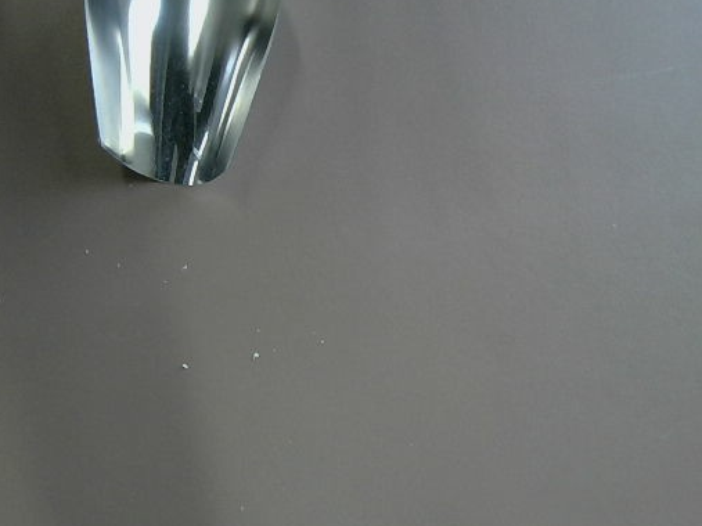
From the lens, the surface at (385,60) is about 36 cm away.
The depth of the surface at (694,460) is 38 cm.
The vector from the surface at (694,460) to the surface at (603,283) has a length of 12 cm.
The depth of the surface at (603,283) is 38 cm.
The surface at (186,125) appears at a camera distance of 35 cm.
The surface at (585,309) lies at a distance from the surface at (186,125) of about 25 cm.
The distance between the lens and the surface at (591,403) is 38 cm.
